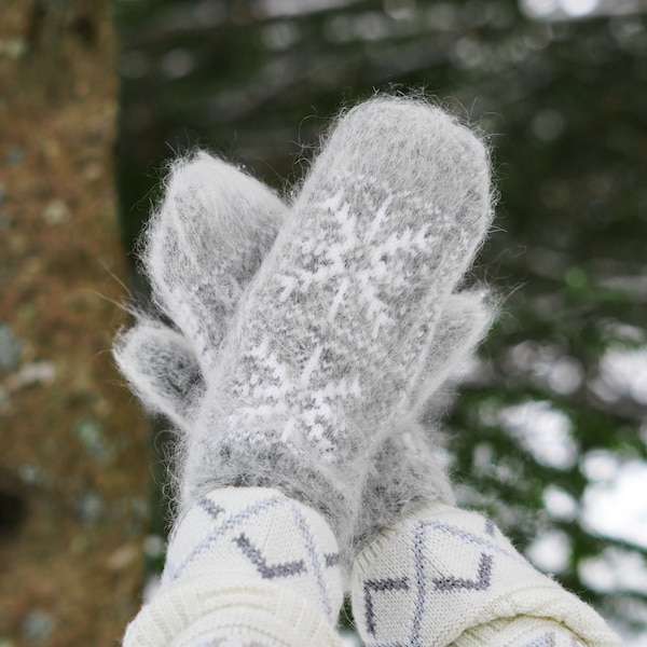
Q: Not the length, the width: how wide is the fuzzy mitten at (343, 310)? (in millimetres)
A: 96 millimetres wide.
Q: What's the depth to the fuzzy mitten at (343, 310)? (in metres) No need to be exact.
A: Around 0.62 metres.
